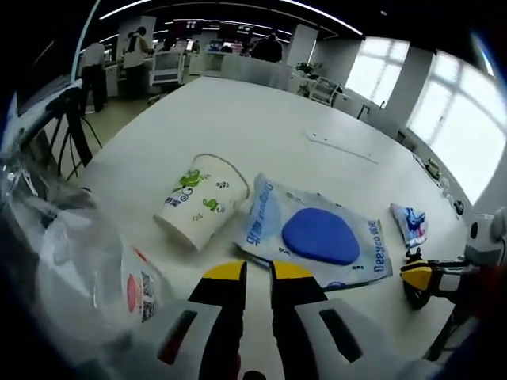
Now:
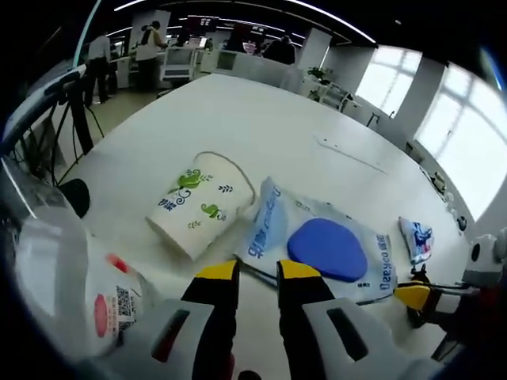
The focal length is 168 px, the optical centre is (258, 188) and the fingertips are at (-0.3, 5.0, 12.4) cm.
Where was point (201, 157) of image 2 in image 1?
[199, 159]
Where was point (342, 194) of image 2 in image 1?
[333, 185]
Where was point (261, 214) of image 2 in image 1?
[256, 208]
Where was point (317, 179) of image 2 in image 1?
[307, 172]
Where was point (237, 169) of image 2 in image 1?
[231, 167]
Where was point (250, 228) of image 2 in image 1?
[247, 220]
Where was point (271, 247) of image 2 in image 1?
[267, 235]
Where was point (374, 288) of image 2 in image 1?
[368, 270]
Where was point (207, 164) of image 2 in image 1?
[204, 164]
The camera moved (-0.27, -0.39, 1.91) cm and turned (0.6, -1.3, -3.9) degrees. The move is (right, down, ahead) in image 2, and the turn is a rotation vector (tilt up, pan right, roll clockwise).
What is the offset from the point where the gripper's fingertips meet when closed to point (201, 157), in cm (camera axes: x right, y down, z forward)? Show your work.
In image 1: (199, 159)
Lens distortion: small
With the camera's turn undone = (199, 159) rotated by (-0.6, 1.3, 3.9) degrees = (205, 157)
Shift in x = 205 - 201 = 4 px, too small to triangulate
Depth: about 14.0 cm
Right of the camera: about -5.0 cm
Down from the camera: about -2.8 cm
From the fingertips = (right, down, depth) - fingertips = (-5.0, -2.8, 14.0) - (-0.3, 5.0, 12.4) = (-4.7, -7.8, 1.6) cm
Between the fingers? no
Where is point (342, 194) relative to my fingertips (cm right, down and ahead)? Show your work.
In image 1: (333, 185)
Lens distortion: small
With the camera's turn undone = (333, 185) rotated by (-0.6, 1.3, 3.9) degrees = (338, 192)
Shift in x = 338 - 342 = -4 px, too small to triangulate
Depth: about 26.7 cm
Right of the camera: about 14.8 cm
Down from the camera: about 1.0 cm
From the fingertips = (right, down, depth) - fingertips = (14.8, 1.0, 26.7) - (-0.3, 5.0, 12.4) = (15.1, -4.0, 14.3) cm
Between the fingers? no
